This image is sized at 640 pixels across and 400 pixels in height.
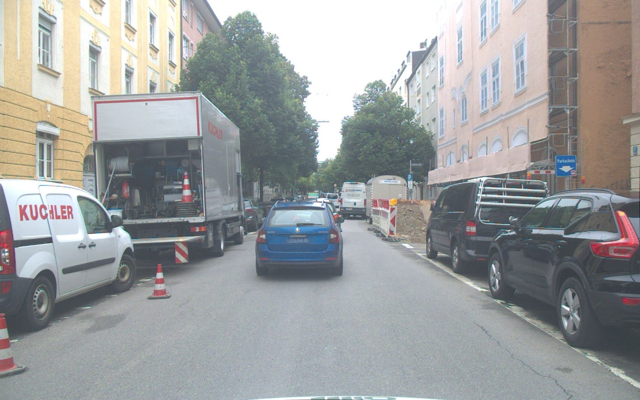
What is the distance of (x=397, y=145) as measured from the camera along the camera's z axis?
147 ft

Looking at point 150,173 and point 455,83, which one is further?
point 455,83

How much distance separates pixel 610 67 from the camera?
20.0 meters

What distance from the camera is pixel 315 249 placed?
32.5ft

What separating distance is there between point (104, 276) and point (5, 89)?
440 inches

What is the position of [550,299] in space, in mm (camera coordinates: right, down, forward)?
(2773, 1207, 6618)

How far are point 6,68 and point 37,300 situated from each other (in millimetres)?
12838

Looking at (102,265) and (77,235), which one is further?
(102,265)

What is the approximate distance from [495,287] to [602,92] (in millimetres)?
14783

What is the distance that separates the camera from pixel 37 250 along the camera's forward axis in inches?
252

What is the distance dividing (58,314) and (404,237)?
15574mm

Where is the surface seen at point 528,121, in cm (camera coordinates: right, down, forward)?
(821, -289, 2176)

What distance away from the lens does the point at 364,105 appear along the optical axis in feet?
157

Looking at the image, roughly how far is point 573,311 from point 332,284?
4.62 meters

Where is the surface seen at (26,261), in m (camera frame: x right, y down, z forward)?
(-3.45, 0.71, 6.23)

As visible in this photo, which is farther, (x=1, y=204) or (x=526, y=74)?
(x=526, y=74)

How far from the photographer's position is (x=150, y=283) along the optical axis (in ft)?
32.8

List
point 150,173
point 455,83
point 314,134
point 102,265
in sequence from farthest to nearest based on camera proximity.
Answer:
point 314,134 > point 455,83 > point 150,173 > point 102,265

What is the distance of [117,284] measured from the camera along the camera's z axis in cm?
861

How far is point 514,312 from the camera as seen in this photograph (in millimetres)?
7410

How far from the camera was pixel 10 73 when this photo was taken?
16.7 m

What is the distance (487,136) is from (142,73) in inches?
717

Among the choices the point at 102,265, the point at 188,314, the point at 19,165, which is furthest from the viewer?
the point at 19,165
